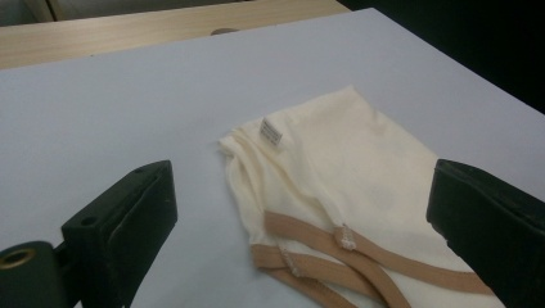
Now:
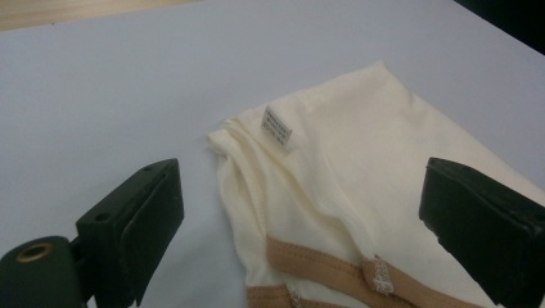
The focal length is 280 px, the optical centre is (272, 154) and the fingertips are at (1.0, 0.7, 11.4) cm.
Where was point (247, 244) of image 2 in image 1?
[250, 217]
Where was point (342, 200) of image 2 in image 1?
[320, 187]
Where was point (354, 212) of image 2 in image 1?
[328, 195]
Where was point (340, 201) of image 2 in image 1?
[318, 187]
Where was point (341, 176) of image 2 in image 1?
[319, 170]
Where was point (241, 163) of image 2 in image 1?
[244, 160]
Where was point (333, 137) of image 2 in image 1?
[314, 143]
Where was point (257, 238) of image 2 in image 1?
[257, 213]
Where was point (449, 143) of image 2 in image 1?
[404, 148]
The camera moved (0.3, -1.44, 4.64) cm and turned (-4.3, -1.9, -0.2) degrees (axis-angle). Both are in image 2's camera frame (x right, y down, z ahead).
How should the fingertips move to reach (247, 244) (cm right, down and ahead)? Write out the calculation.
In image 1: (250, 217)
Lens distortion: small
Without the rotation = (250, 217) rotated by (4.3, 1.9, 0.2) degrees = (259, 195)
Shift in y = 195 - 244 = -49 px
Pixels from centre = 195 - 154 = 41 px
Depth = (focal length · move down - pixels from centre · move ahead) / shift = (280 · (-1.44) - 41 · 4.64) / (-49) = (-403.2 - 190.24) / (-49) = -593.44 / (-49) = 12.1 cm
Right of the camera = (x - centre x) · depth / focal length = (247 - 272) · 12.1 / 280 = -1.1 cm
Down from the camera = (y - centre y) · depth / focal length = (244 - 154) · 12.1 / 280 = 3.9 cm
Offset = (right, down, depth) - fingertips = (-1.1, 3.9, 12.1) - (1.0, 0.7, 11.4) = (-2.1, 3.2, 0.7) cm
Would the fingertips close on that exact spot? no
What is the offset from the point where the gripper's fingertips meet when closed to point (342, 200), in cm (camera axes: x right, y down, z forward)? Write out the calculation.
In image 1: (320, 187)
Lens distortion: small
Without the rotation = (320, 187) rotated by (4.3, 1.9, 0.2) degrees = (329, 166)
Shift in y = 166 - 200 = -34 px
Pixels from centre = 166 - 154 = 12 px
Depth = (focal length · move down - pixels from centre · move ahead) / shift = (280 · (-1.44) - 12 · 4.64) / (-34) = (-403.2 - 55.68) / (-34) = -458.88 / (-34) = 13.5 cm
Right of the camera = (x - centre x) · depth / focal length = (342 - 272) · 13.5 / 280 = 3.4 cm
Down from the camera = (y - centre y) · depth / focal length = (200 - 154) · 13.5 / 280 = 2.2 cm
Offset = (right, down, depth) - fingertips = (3.4, 2.2, 13.5) - (1.0, 0.7, 11.4) = (2.4, 1.5, 2.1) cm
Would the fingertips close on that exact spot? no
